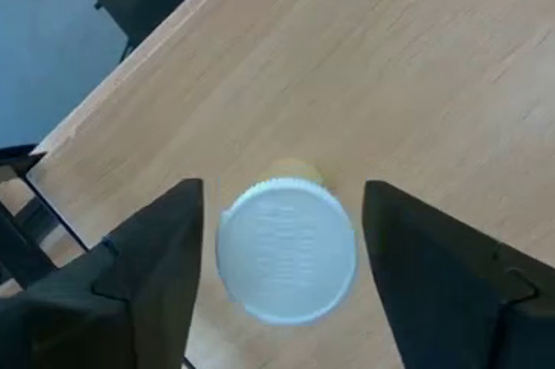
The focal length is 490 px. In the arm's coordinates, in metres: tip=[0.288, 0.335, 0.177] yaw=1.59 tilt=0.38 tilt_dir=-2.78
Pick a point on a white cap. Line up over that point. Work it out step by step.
White cap: at (286, 236)
Where the gripper would land: (293, 204)
Error right in the image ≈ 0.000 m
Error up in the image ≈ -0.003 m
Image right, in the arm's axes = (cos(yaw), sin(yaw)) = (cos(1.59), sin(1.59)) = (-0.019, 1.000)
Image up, in the arm's axes = (-sin(yaw), cos(yaw)) = (-1.000, -0.019)
Move = error right * image right + error up * image up = 0.000 * (-0.019, 1.000) + (-0.003) * (-1.000, -0.019) = (0.003, 0.000) m
Goal = tip + move = (0.288, 0.335) + (0.003, 0.000) = (0.291, 0.335) m
Distance to move = sqrt(0.003^2 + 0.000^2) = 0.003 m
Already lined up (within 0.02 m)? 0.003 < 0.02, so yes
